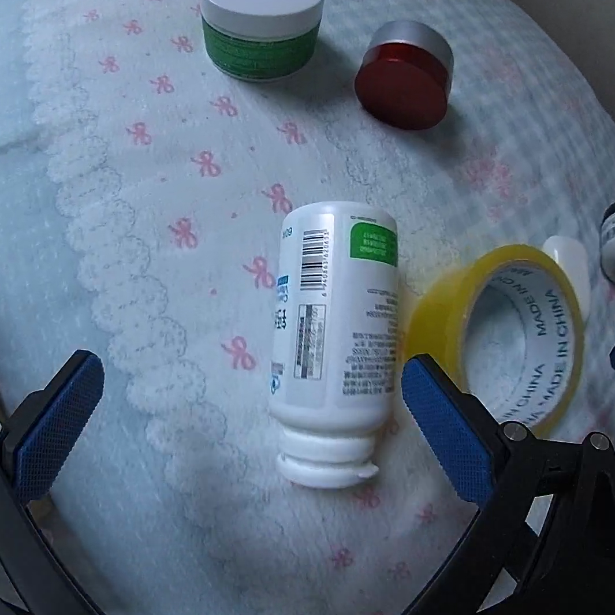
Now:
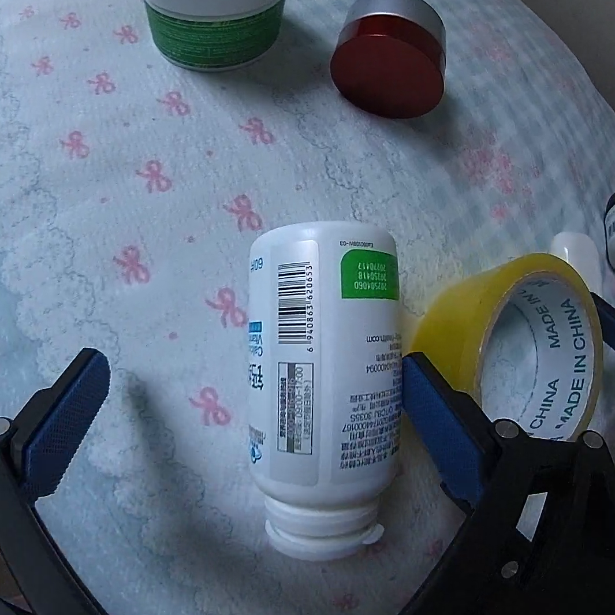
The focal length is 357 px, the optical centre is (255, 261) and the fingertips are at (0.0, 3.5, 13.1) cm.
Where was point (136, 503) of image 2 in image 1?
[164, 439]
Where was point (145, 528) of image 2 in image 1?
[169, 464]
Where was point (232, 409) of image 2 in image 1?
[257, 356]
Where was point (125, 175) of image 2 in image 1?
[182, 161]
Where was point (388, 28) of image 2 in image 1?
[403, 54]
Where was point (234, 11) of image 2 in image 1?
[277, 34]
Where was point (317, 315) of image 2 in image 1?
[330, 269]
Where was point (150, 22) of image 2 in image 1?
[205, 36]
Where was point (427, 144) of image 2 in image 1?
[434, 152]
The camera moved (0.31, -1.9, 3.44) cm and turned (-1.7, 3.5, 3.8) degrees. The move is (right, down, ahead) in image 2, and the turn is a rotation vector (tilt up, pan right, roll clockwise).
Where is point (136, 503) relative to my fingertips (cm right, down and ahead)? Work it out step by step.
In image 1: (164, 439)
Lens distortion: too large to triangulate
Depth by eye ≈ 12.2 cm
Right of the camera ≈ -5.1 cm
Down from the camera ≈ 10.5 cm
Offset = (right, down, depth) - fingertips = (-5.1, 10.5, 12.2) - (0.0, 3.5, 13.1) = (-5.1, 7.0, -0.9) cm
Would closing now pinch that exact spot? no
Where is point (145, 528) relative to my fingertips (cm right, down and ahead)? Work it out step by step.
In image 1: (169, 464)
Lens distortion: too large to triangulate
Depth by eye ≈ 11.9 cm
Right of the camera ≈ -4.9 cm
Down from the camera ≈ 11.8 cm
Offset = (right, down, depth) - fingertips = (-4.9, 11.8, 11.9) - (0.0, 3.5, 13.1) = (-4.9, 8.3, -1.2) cm
Would closing now pinch that exact spot? no
